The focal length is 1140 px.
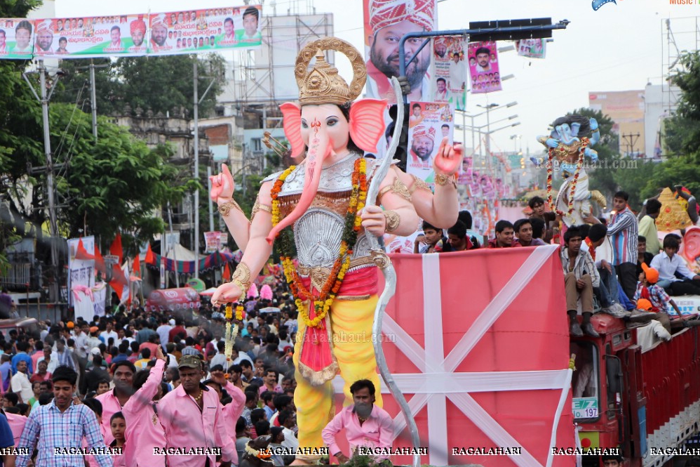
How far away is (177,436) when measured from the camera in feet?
22.5

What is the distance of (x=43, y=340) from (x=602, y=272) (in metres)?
8.47

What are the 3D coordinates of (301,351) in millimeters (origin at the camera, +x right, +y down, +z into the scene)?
(-305, 736, 7133)

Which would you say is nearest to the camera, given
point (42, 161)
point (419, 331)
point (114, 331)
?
point (419, 331)

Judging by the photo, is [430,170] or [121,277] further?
[430,170]

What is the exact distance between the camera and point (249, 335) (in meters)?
16.1

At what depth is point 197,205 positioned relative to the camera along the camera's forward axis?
34.4m

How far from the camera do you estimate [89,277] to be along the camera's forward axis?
16.5m

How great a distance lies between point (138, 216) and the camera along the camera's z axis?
90.5 feet

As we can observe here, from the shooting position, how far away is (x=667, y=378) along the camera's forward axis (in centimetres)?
1011

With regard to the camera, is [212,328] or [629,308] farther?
[629,308]

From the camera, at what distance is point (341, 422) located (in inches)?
259

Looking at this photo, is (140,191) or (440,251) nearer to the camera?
(440,251)

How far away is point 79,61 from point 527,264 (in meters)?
38.1

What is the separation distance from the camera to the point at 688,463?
25.7 ft

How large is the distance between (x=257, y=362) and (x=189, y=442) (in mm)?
4766

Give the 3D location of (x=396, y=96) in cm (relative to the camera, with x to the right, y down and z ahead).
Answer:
(27, -79, 658)

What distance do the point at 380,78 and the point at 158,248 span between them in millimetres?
18065

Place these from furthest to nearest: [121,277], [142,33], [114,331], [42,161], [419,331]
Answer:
[42,161], [142,33], [114,331], [121,277], [419,331]

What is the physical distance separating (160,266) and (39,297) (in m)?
5.93

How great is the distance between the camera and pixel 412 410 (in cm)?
716

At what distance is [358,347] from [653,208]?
8811mm

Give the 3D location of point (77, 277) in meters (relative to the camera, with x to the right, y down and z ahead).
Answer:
(-3.94, 0.64, 16.47)
